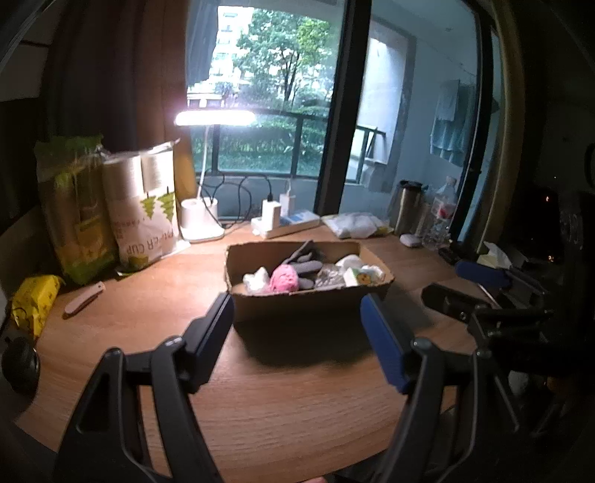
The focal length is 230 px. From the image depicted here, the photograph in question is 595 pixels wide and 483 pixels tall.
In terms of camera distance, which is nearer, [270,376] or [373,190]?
[270,376]

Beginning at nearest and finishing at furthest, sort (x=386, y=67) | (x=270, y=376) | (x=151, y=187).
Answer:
(x=270, y=376), (x=151, y=187), (x=386, y=67)

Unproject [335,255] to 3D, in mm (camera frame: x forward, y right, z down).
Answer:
(443, 78, 31)

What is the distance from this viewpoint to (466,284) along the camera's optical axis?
1.504 ft

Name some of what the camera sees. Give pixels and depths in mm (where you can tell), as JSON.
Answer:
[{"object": "yellow packet", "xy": [34, 301]}, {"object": "pink fluffy ball", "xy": [285, 279], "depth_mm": 308}, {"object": "open cardboard box", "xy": [298, 308], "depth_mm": 312}]

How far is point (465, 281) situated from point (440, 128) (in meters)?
1.795

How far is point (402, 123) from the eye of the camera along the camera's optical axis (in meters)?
1.976

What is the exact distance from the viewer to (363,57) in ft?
1.738

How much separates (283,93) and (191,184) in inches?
16.10

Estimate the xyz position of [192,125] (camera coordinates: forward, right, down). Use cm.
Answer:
(45.6, -24.5, -27.1)

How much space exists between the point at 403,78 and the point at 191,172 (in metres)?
2.394

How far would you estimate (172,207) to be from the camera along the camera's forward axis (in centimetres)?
40.1

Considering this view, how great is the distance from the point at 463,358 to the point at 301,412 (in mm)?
211

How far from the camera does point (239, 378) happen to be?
0.763 feet

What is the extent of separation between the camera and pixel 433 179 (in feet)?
6.222

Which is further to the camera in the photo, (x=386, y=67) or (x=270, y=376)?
(x=386, y=67)

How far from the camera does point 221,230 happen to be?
1.742 feet

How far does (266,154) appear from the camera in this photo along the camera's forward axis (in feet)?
2.342
